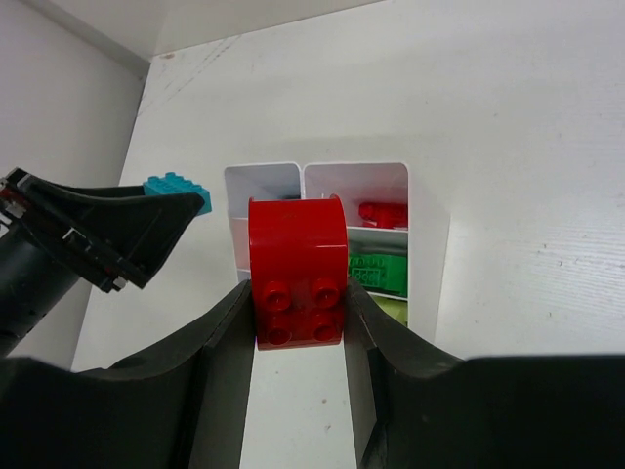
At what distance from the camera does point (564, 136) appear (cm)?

about 34.3 cm

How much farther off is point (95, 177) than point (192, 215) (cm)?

about 47.8 cm

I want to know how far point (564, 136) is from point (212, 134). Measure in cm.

about 47.6 cm

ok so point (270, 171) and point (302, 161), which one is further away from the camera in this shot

point (302, 161)

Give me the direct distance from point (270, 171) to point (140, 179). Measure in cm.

about 43.4 cm

